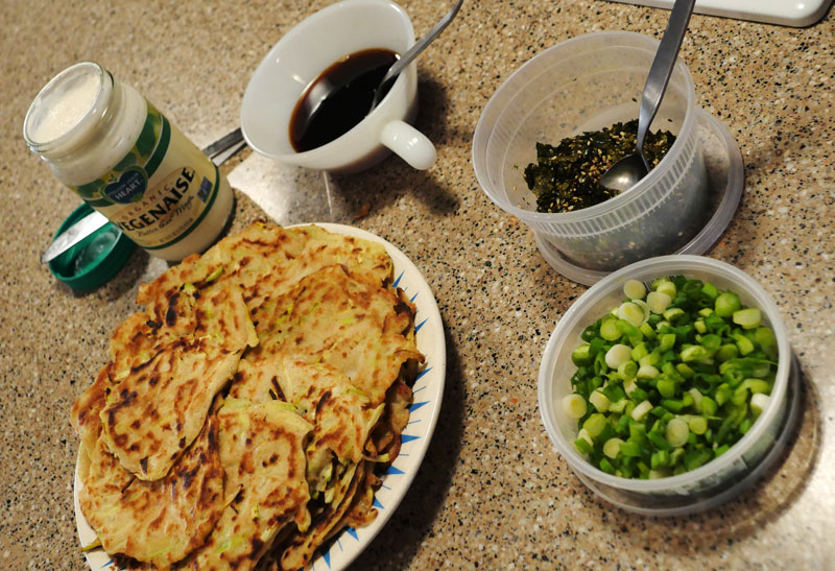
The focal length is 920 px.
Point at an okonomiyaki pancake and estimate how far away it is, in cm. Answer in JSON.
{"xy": [270, 262], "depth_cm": 50.1}
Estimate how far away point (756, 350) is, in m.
0.384
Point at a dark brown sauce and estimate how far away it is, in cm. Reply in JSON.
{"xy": [338, 98], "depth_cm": 55.0}
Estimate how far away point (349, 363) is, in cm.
44.8
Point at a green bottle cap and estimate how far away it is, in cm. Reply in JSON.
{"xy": [91, 254], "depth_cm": 61.9}
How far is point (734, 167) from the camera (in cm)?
44.5
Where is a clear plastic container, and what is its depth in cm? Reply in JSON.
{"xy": [708, 474], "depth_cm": 36.7}
